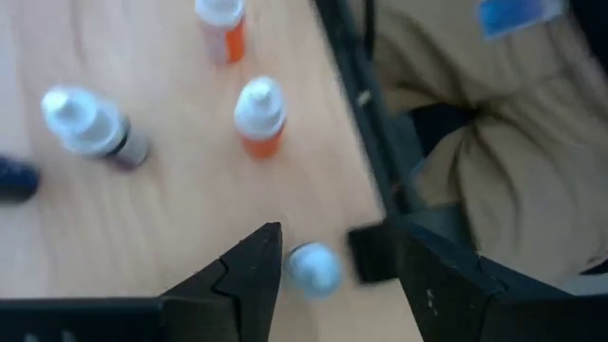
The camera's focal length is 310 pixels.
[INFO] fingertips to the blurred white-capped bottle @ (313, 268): 16 millimetres
